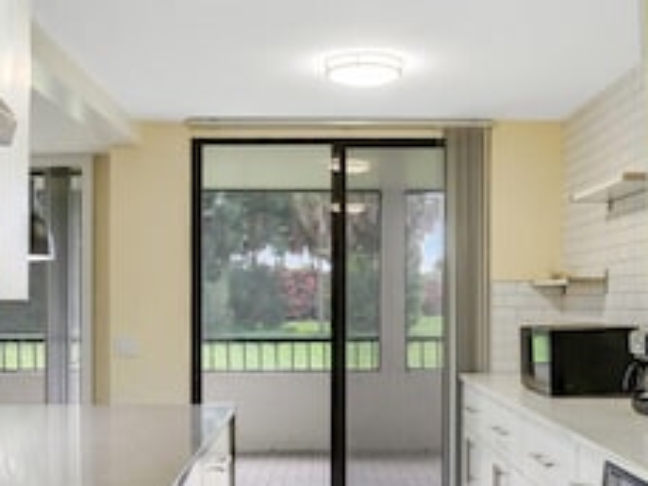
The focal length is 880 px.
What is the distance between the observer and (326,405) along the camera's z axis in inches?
226

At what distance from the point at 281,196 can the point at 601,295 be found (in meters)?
2.04

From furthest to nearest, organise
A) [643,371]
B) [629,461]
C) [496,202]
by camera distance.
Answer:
1. [496,202]
2. [643,371]
3. [629,461]

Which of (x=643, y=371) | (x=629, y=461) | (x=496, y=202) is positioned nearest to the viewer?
(x=629, y=461)

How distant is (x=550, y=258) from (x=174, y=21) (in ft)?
9.12

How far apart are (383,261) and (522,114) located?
1.21 m

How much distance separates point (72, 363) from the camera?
18.4ft

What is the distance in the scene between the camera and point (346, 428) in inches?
211

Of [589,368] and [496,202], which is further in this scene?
[496,202]

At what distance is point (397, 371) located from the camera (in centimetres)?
548

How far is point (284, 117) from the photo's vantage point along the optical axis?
5.20 metres

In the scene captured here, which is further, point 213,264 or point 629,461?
point 213,264

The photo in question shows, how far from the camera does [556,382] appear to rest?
12.6 ft

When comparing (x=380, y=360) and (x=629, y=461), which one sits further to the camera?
(x=380, y=360)

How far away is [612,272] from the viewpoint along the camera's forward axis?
14.4ft

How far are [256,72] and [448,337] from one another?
198 centimetres

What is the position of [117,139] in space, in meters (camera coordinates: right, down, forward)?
(-1.21, -0.59, 5.18)

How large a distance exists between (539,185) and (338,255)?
4.21 ft

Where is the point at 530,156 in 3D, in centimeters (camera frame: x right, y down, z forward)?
(124, -51, 527)

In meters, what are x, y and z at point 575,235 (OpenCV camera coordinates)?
(1.44, -0.03, 4.99)

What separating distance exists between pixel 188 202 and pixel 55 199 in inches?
36.2

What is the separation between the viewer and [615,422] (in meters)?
3.07

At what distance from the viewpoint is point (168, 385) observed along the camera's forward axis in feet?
17.5
